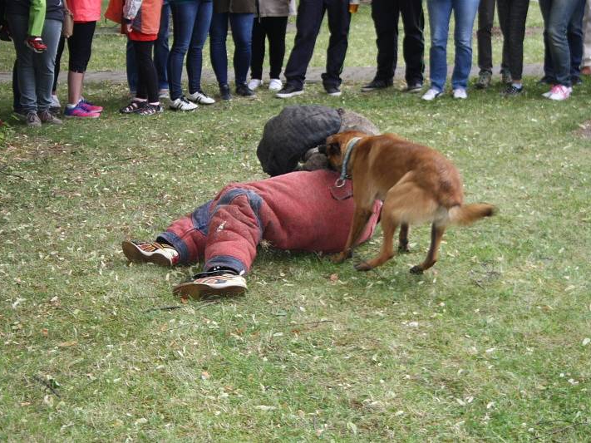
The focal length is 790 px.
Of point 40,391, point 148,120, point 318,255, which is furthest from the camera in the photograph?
point 148,120

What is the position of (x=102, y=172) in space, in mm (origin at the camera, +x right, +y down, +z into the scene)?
(-1692, -430, 6983)

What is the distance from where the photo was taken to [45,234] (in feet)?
18.0

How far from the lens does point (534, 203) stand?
6.08 meters

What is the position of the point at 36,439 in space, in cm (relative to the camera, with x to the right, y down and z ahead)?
(-103, 87, 318)

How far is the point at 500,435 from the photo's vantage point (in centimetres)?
326

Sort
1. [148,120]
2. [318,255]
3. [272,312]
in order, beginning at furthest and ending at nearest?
[148,120], [318,255], [272,312]

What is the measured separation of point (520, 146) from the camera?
7613 mm

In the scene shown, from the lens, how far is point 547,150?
751 centimetres

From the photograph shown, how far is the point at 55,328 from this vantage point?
13.4 feet

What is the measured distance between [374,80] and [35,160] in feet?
16.6

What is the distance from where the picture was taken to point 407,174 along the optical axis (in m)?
4.43

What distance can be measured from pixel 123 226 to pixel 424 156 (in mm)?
2317

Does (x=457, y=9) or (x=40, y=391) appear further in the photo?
(x=457, y=9)

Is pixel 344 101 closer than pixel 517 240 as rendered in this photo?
No

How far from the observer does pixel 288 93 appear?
10.1 metres

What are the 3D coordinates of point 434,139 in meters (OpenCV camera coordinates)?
(1.38, -0.82, 7.92)

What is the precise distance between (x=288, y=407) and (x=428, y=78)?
8.84m

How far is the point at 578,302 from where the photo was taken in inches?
174

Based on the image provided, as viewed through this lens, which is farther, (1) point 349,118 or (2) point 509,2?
(2) point 509,2

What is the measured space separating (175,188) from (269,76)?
5.03 m

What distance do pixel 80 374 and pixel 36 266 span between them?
58.4 inches

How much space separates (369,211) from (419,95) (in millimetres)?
5572
